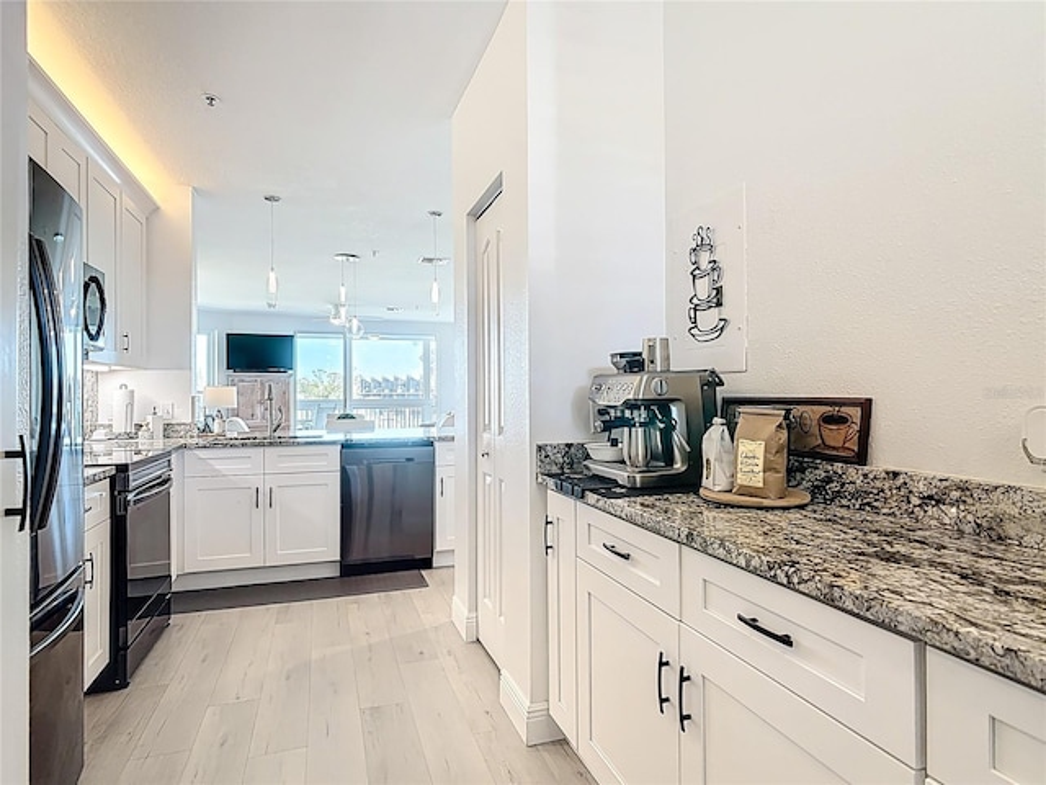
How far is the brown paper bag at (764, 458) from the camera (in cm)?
153.7
